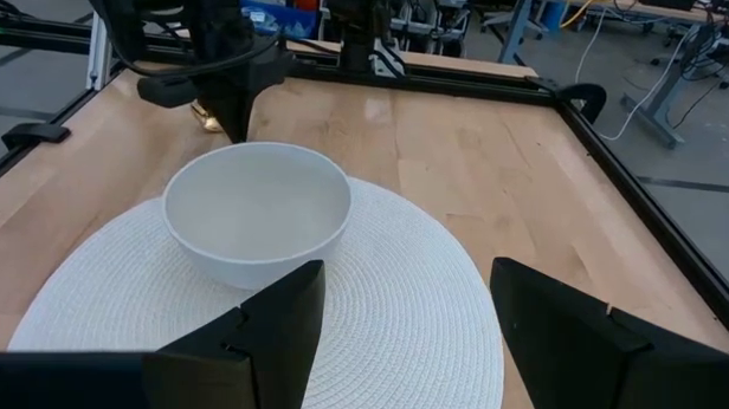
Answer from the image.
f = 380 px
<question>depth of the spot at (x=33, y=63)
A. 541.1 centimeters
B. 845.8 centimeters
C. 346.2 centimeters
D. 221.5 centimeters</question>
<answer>D</answer>
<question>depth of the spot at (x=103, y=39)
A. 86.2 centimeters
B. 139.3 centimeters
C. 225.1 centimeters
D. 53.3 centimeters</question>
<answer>D</answer>
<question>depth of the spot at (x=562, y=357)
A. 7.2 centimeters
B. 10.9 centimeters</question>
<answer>A</answer>
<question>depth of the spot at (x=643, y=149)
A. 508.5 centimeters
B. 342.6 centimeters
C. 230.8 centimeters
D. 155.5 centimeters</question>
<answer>C</answer>
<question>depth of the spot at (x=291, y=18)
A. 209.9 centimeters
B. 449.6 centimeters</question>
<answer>A</answer>
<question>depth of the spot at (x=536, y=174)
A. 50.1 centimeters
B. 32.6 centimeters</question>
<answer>A</answer>
